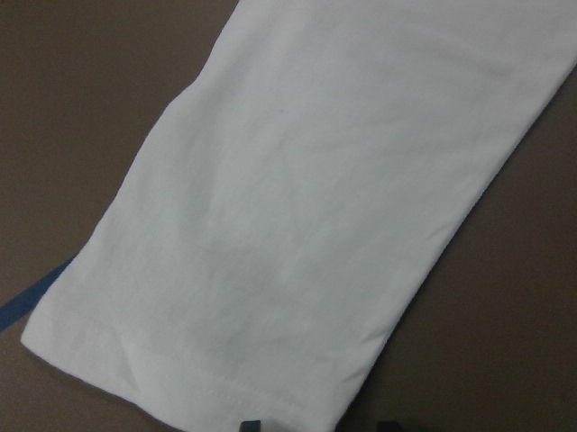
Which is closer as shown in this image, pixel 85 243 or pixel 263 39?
pixel 85 243

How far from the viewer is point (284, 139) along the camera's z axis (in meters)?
0.20

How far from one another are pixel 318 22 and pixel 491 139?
105 mm

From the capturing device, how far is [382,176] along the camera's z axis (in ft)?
0.61

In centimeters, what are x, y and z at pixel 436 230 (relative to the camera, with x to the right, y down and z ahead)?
(6.1, 0.5, 17.5)

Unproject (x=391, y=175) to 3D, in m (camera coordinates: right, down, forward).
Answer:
(0.045, -0.019, 0.185)

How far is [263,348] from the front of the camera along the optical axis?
16.3 cm

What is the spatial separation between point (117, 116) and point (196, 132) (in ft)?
0.14

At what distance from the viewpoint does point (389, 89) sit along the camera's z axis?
0.656 feet

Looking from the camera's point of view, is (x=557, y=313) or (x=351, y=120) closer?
(x=557, y=313)

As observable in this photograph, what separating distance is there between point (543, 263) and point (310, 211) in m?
0.10

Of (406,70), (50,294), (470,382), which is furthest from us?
(406,70)

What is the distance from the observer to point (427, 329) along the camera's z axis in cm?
16.2

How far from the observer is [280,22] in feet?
0.72

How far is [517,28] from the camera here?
20.7 centimetres

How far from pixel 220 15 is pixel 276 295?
0.15 meters

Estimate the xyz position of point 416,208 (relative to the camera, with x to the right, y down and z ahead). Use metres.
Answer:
(0.054, -0.004, 0.179)

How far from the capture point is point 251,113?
201 millimetres

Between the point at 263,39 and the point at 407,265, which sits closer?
the point at 407,265

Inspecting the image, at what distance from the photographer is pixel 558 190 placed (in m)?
0.18

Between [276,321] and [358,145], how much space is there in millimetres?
86

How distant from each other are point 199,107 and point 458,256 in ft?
0.45

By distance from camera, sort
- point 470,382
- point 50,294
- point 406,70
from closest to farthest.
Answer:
point 470,382, point 50,294, point 406,70
